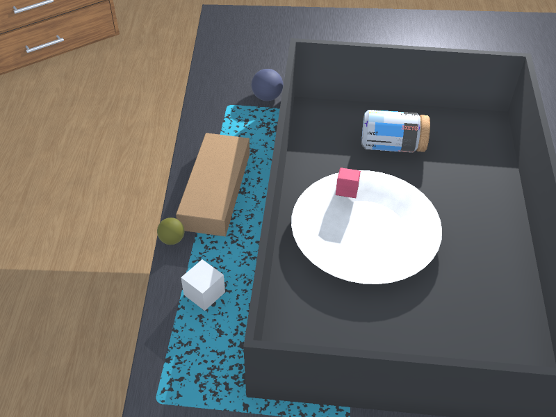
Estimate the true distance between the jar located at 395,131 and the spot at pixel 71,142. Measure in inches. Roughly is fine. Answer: approx. 57 inches
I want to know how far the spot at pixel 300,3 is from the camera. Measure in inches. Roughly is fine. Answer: approx. 111 inches
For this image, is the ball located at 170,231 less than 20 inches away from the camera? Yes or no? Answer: no
